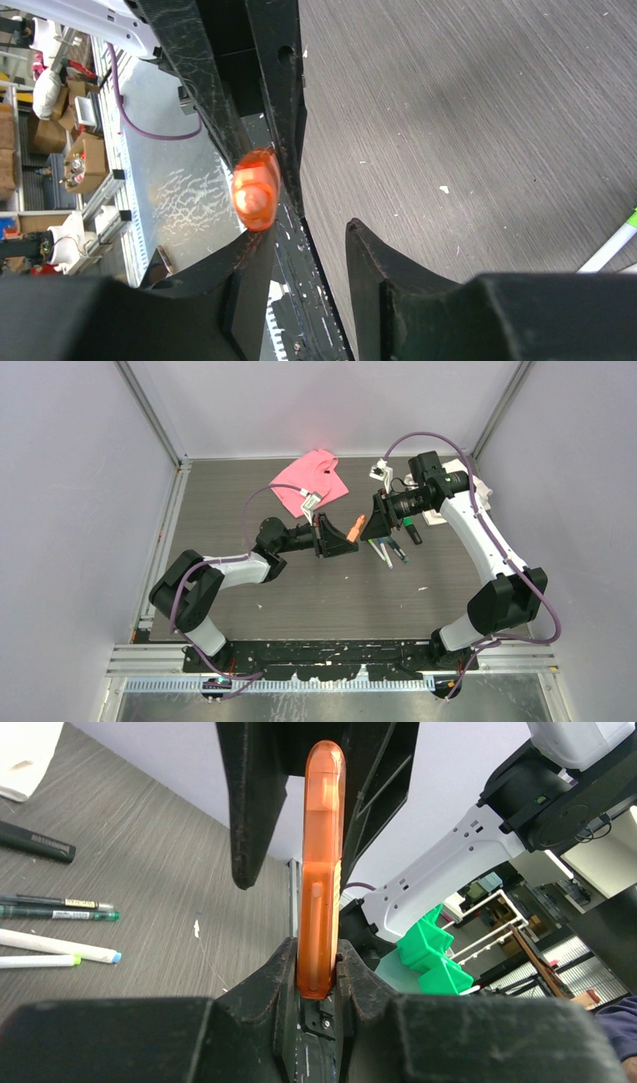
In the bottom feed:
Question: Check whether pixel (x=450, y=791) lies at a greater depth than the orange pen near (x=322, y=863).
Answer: Yep.

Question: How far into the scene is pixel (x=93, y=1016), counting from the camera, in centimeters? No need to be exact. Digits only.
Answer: 3

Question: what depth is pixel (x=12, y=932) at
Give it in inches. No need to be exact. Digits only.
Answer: 11

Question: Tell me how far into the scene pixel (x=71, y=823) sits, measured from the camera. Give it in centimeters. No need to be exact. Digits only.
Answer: 40

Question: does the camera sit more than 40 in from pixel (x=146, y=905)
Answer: Nope.

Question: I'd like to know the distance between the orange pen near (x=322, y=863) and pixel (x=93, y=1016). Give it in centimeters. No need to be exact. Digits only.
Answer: 8

